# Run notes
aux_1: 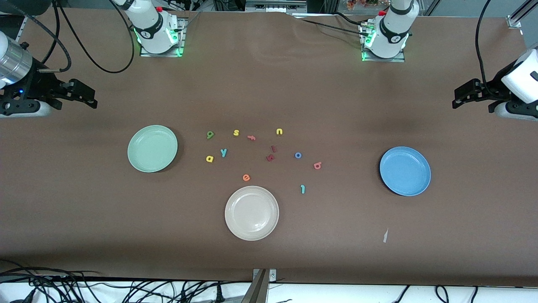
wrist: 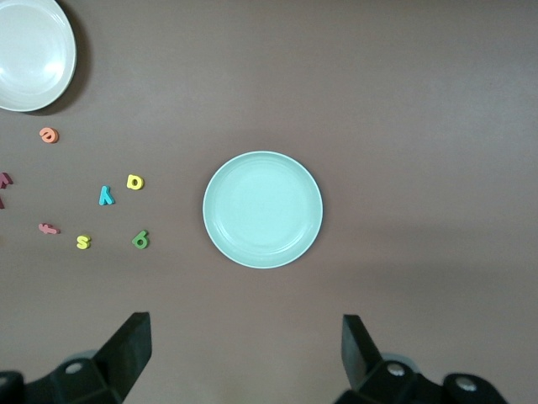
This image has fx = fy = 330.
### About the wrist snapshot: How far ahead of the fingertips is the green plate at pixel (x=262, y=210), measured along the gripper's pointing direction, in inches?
16 inches

